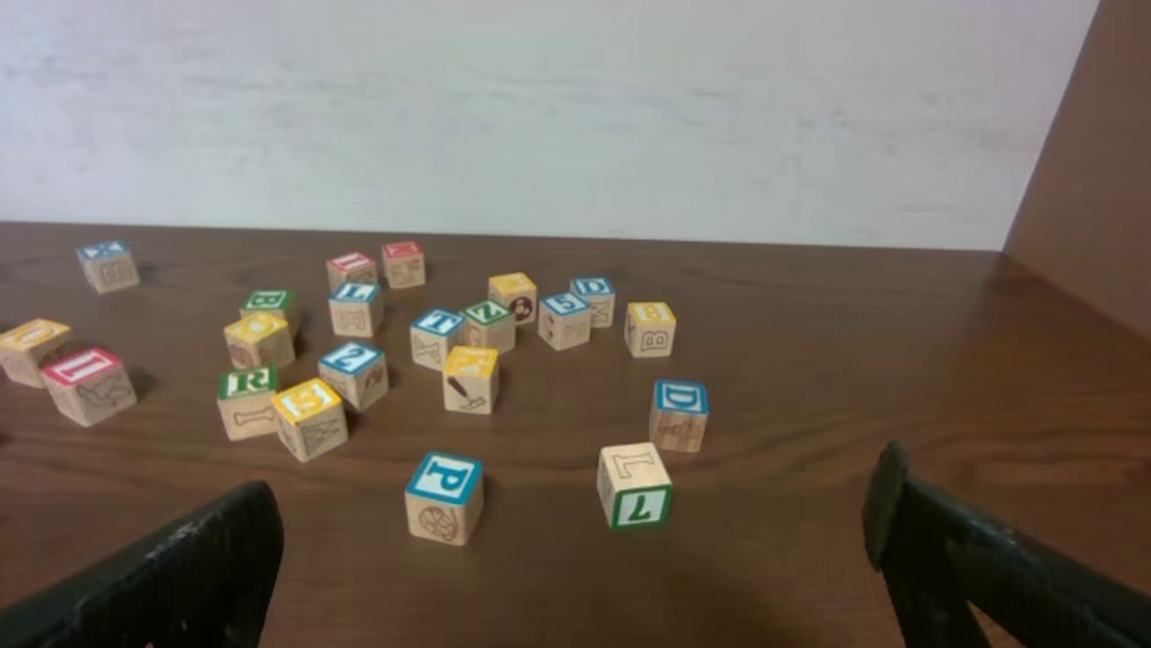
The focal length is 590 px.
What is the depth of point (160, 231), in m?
0.591
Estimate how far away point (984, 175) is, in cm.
63.3
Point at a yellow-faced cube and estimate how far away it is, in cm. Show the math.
Location: (473, 362)
Opposite edges: (470, 348), (470, 413)
Size in the image = 413 - 348 = 65 px
Physical size ~ 4.1 cm
Depth = focal length * physical size / size in the image = 590 * 4.1 / 65 = 37.2 cm
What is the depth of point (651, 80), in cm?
55.8
